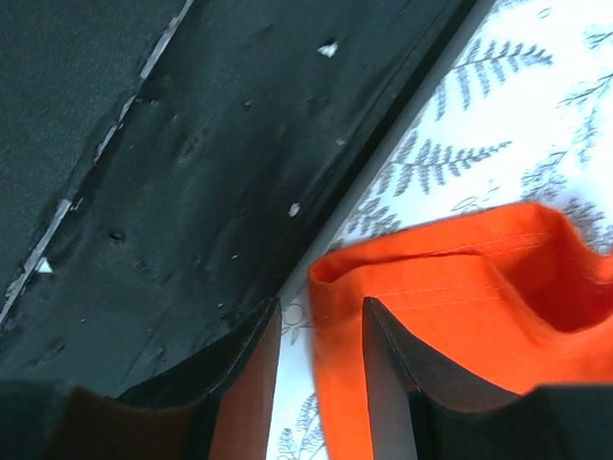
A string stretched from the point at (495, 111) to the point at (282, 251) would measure 86 mm.
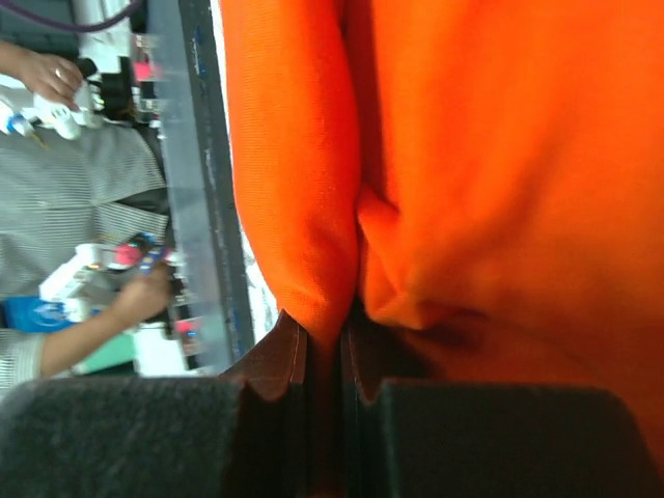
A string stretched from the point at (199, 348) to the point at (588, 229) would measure 725 mm.
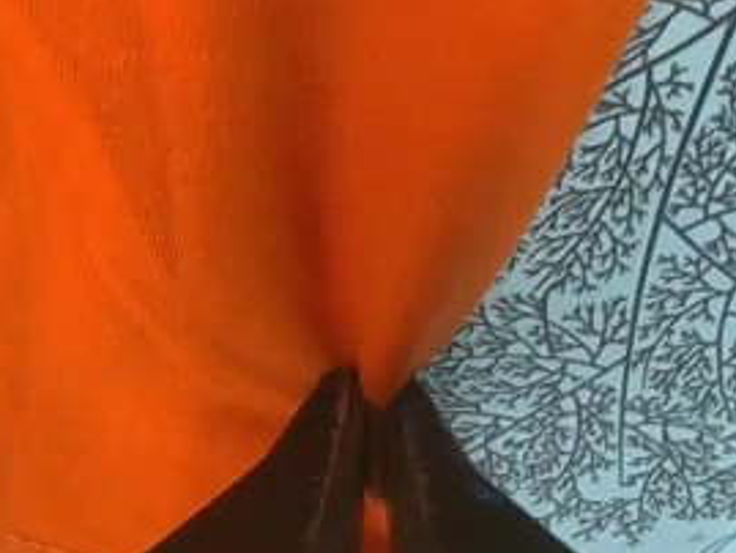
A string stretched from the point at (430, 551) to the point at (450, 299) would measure 52 mm.
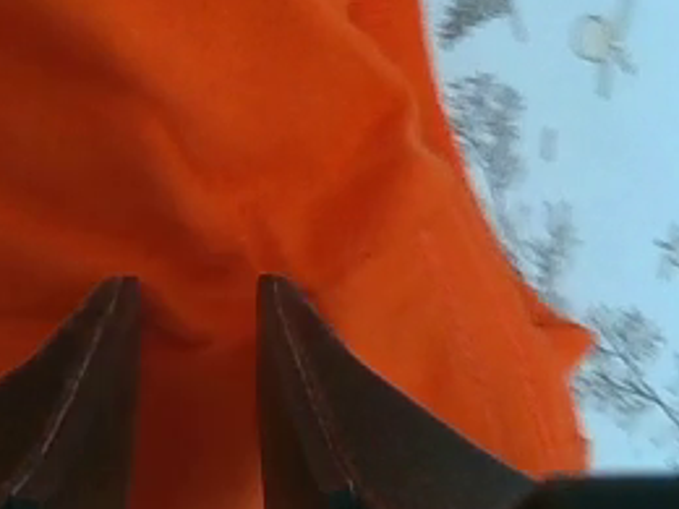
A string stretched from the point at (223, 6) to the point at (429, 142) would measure 48 mm.
